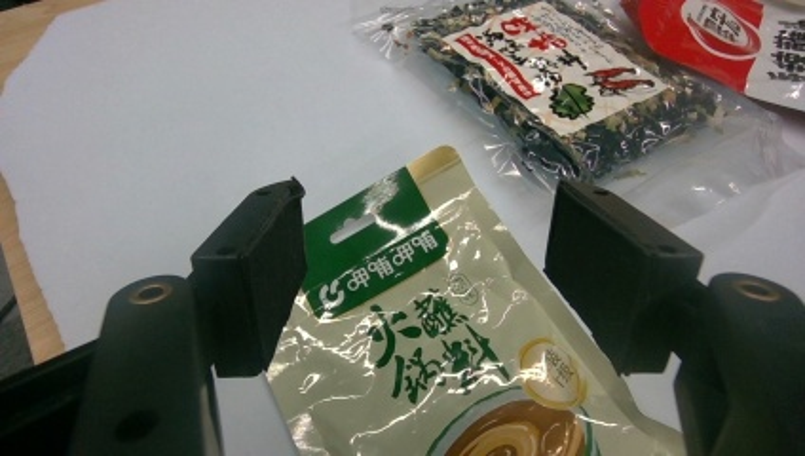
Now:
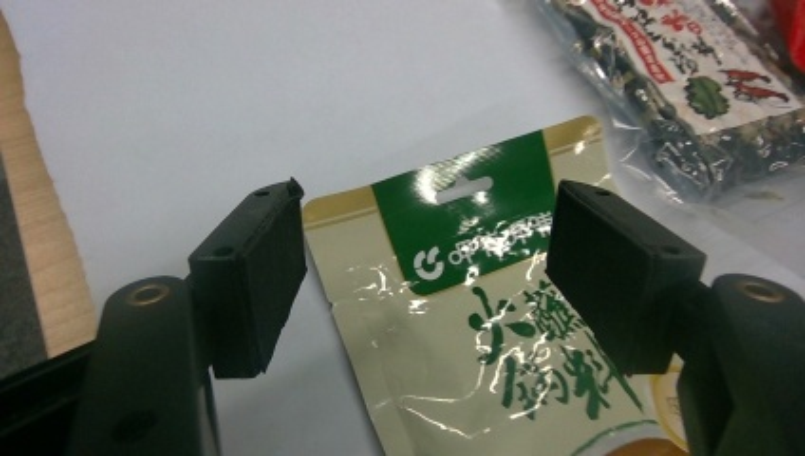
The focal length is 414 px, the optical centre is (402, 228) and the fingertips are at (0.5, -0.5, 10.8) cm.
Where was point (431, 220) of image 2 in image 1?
[331, 258]
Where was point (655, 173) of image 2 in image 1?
[528, 177]
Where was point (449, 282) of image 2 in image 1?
[350, 305]
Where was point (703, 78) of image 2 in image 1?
[568, 85]
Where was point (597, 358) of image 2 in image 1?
[473, 344]
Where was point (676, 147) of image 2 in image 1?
[540, 151]
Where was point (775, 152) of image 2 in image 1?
[642, 133]
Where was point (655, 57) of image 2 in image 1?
[522, 78]
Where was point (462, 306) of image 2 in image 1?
[361, 323]
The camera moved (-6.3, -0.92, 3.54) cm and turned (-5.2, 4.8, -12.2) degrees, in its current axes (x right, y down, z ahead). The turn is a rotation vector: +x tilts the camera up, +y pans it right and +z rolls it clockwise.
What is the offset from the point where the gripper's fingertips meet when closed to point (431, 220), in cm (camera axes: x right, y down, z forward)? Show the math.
Match in image 1: (331, 258)
Lens distortion: small
With the camera's turn undone = (331, 258) rotated by (5.2, -4.8, 12.2) degrees = (294, 201)
Shift in x = 294 - 431 = -137 px
Pixels from centre = 294 - 402 = -108 px
Depth = (focal length × move right - pixels from centre × move ahead) / shift = (414 × (-6.3) - (-108) × 3.54) / (-137) = (-2608.2 - (-382.32)) / (-137) = -2225.88 / (-137) = 16.2 cm
Right of the camera = (x - centre x) × depth / focal length = (431 - 402) × 16.2 / 414 = 1.1 cm
Down from the camera = (y - centre y) × depth / focal length = (220 - 228) × 16.2 / 414 = -0.3 cm
From the fingertips = (right, down, depth) - fingertips = (1.1, -0.3, 16.2) - (0.5, -0.5, 10.8) = (0.6, 0.2, 5.4) cm
Between the fingers? no
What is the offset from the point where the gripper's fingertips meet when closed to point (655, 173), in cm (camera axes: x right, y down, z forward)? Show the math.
Match in image 1: (528, 177)
Lens distortion: small
With the camera's turn undone = (528, 177) rotated by (5.2, -4.8, 12.2) degrees = (504, 164)
Shift in x = 504 - 655 = -151 px
Pixels from centre = 504 - 402 = 102 px
Depth = (focal length × move right - pixels from centre × move ahead) / shift = (414 × (-6.3) - 102 × 3.54) / (-151) = (-2608.2 - 361.08) / (-151) = -2969.28 / (-151) = 19.7 cm
Right of the camera ≈ 12.2 cm
Down from the camera ≈ -2.6 cm
From the fingertips = (right, down, depth) - fingertips = (12.2, -2.6, 19.7) - (0.5, -0.5, 10.8) = (11.7, -2.1, 8.9) cm
Between the fingers? no
